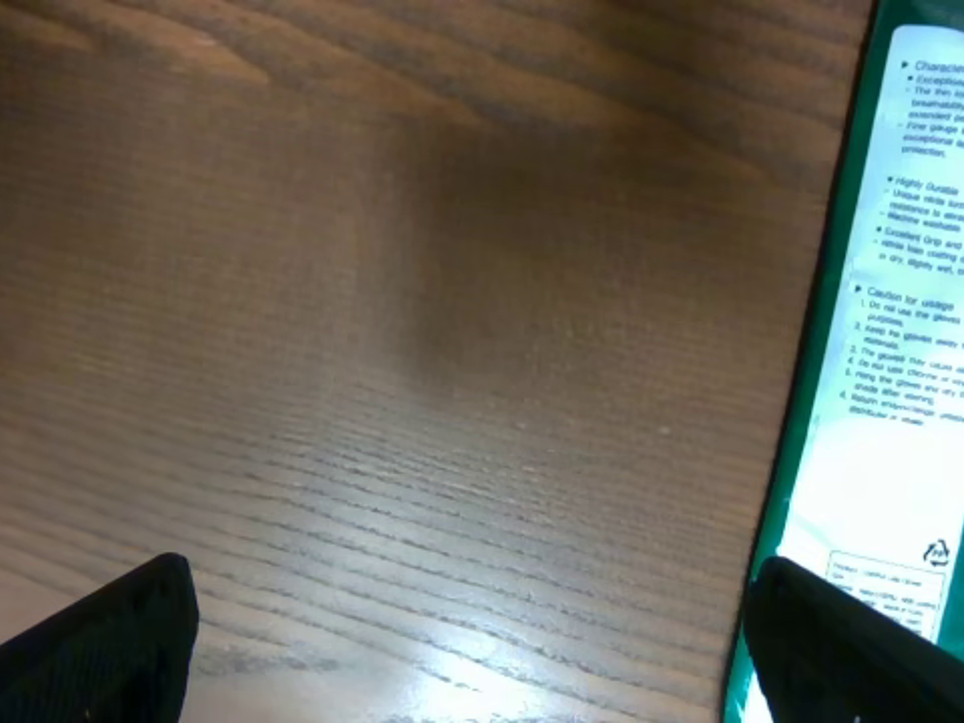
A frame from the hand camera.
1. Project the fingertip-to-long green package vector onto the approach axis: how long is it?
8.3 cm.
2. I'm aiming for the long green package: left or right from here?
Right.
